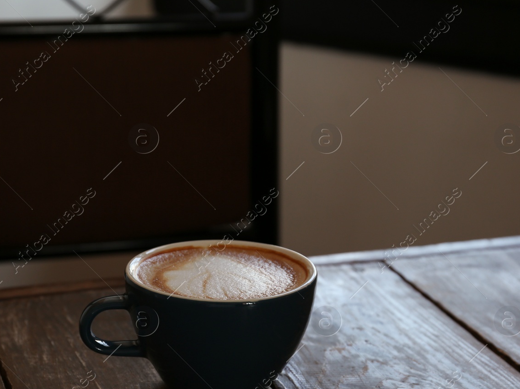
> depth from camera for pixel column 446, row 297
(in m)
around 0.740m
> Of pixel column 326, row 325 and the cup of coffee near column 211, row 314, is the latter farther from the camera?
no
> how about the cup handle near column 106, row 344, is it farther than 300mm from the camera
yes
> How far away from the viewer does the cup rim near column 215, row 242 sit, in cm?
around 65.0cm
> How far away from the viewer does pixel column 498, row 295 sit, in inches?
around 29.2in
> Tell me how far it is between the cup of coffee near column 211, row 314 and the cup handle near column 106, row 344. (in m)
around 0.072m
